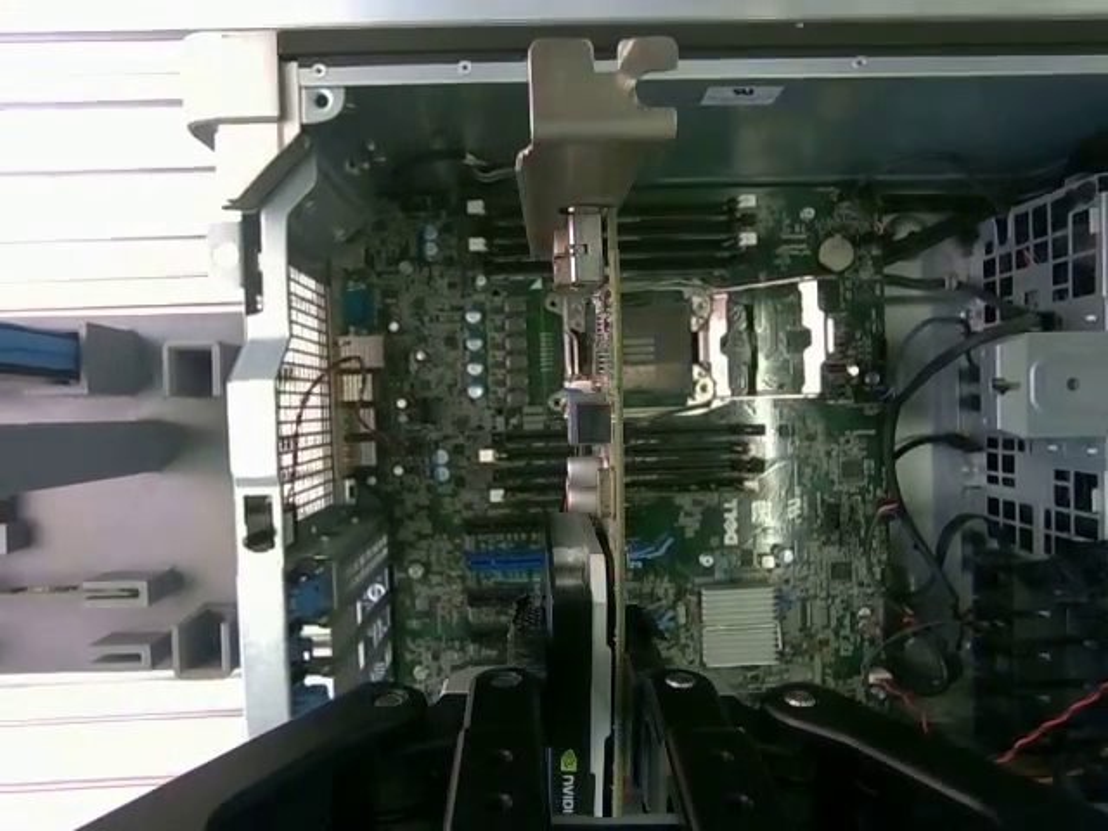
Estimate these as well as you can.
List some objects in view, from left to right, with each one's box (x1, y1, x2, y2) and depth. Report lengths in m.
- green motherboard: [336, 189, 886, 694], 0.387 m
- black cable: [388, 147, 466, 192], 0.344 m
- black cable: [862, 151, 1011, 215], 0.357 m
- black cable: [879, 204, 995, 267], 0.399 m
- black cable: [881, 313, 1040, 618], 0.332 m
- black cable: [881, 274, 1028, 320], 0.376 m
- black cable: [893, 634, 956, 698], 0.389 m
- black cable: [895, 433, 983, 461], 0.396 m
- black cable: [935, 512, 997, 568], 0.374 m

